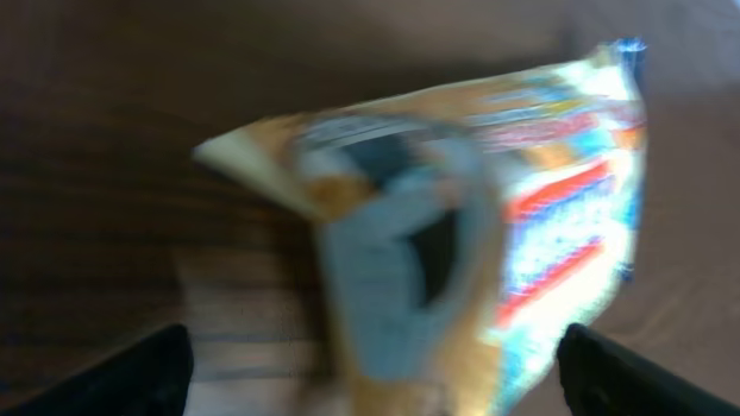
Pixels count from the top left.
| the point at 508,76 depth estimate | 15.1 cm |
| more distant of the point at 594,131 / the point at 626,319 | the point at 626,319 |
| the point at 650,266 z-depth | 29.7 cm |
